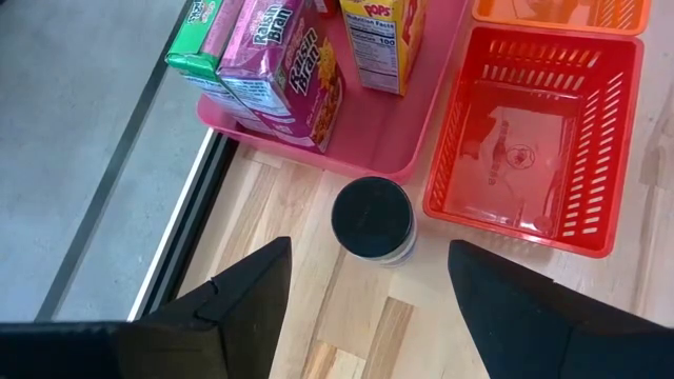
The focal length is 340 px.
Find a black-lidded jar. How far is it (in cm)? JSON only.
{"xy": [371, 219], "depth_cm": 18.2}
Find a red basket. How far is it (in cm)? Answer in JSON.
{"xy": [532, 137], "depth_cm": 27.9}
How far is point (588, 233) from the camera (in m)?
0.22
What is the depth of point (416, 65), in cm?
32.1
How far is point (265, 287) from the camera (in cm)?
8.0
